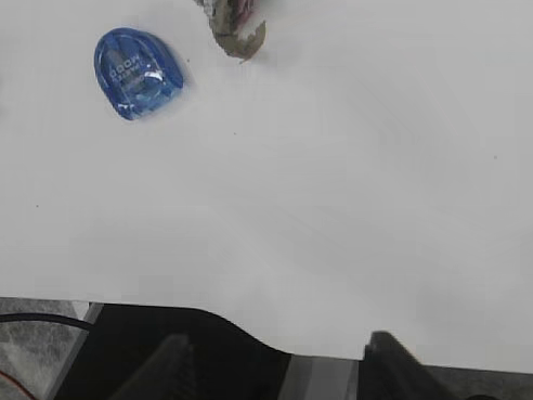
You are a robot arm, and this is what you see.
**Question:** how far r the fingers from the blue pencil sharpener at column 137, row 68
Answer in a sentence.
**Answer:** The distance from the fingertips to the blue pencil sharpener at column 137, row 68 is 18.6 cm.

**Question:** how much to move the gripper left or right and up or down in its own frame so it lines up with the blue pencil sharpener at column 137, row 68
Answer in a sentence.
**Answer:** To line the gripper up with the blue pencil sharpener at column 137, row 68 in its own frame, it should move 6.3 cm to the left and 4.1 cm up.

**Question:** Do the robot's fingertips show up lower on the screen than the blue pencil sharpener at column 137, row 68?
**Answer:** Yes.

